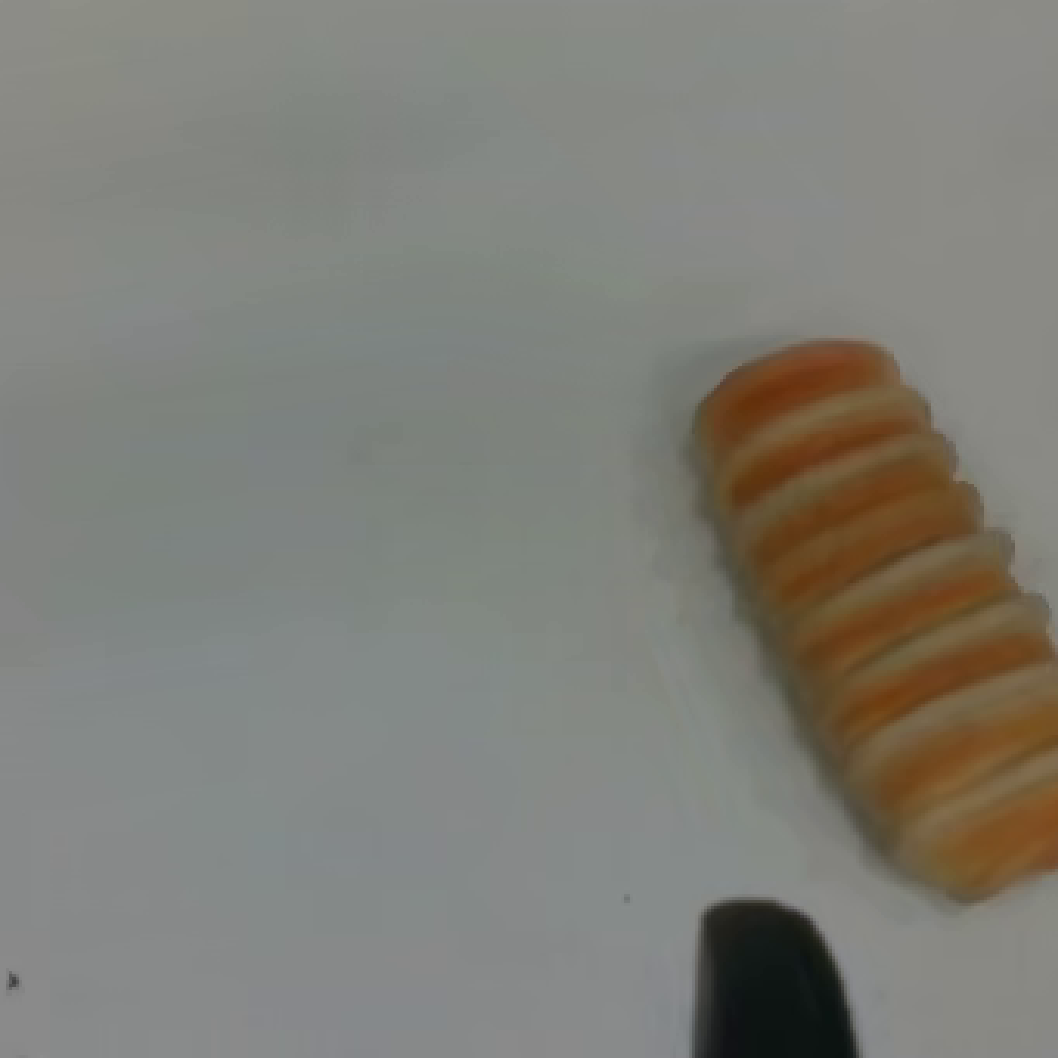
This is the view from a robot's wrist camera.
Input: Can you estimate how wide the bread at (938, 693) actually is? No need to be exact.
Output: About 0.06 m
